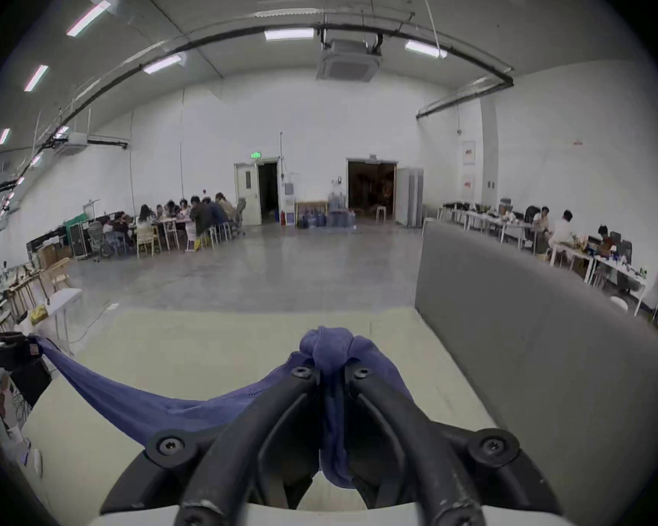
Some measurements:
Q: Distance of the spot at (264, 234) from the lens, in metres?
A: 5.364 m, roughly.
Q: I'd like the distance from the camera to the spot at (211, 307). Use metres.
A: 2.176 m or so.
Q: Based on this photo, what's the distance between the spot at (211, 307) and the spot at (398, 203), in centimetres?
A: Around 565.6 cm.
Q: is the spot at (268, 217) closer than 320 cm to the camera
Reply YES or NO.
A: NO
